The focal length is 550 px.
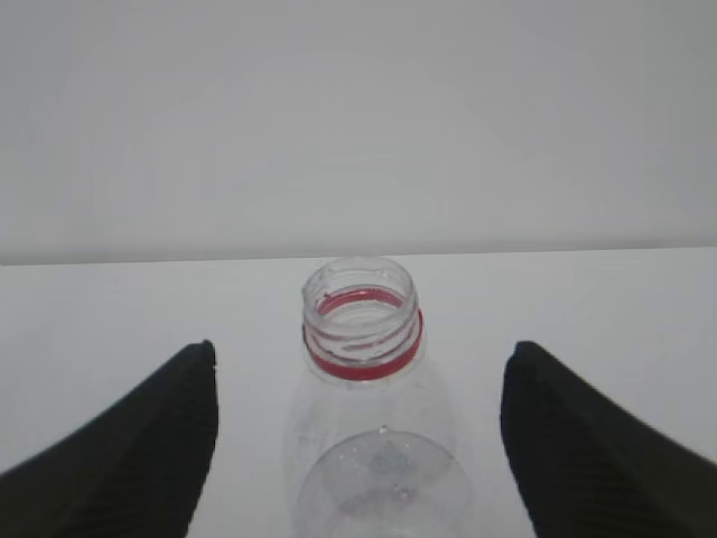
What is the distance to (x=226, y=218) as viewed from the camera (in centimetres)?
51.3

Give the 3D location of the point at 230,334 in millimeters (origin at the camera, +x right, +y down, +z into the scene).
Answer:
(-102, 67, 431)

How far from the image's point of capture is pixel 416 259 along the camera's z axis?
0.488m

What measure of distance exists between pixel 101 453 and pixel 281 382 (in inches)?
12.36

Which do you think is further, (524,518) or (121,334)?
(121,334)

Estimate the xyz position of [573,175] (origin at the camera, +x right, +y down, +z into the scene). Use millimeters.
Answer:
(178, -62, 463)

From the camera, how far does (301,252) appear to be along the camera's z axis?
53.2cm

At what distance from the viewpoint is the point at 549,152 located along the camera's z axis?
0.453 meters

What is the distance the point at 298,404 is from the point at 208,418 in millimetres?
265

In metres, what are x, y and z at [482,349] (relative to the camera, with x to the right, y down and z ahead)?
(0.086, 0.071, 0.391)

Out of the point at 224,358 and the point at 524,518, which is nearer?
the point at 524,518

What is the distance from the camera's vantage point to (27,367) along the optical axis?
16.70 inches

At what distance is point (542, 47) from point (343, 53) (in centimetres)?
14.6

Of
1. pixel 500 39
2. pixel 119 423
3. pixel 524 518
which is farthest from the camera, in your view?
pixel 500 39

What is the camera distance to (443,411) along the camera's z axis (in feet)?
1.153

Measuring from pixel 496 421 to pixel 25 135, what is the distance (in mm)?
444

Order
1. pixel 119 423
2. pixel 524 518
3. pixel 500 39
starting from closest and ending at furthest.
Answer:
pixel 119 423, pixel 524 518, pixel 500 39

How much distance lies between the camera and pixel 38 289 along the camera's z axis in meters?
0.506

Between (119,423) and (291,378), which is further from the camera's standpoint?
(291,378)

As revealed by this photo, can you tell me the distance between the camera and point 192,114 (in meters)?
0.452

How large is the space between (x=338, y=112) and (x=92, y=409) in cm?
28.3

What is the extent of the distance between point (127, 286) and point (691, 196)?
0.496 metres

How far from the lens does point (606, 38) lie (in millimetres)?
396
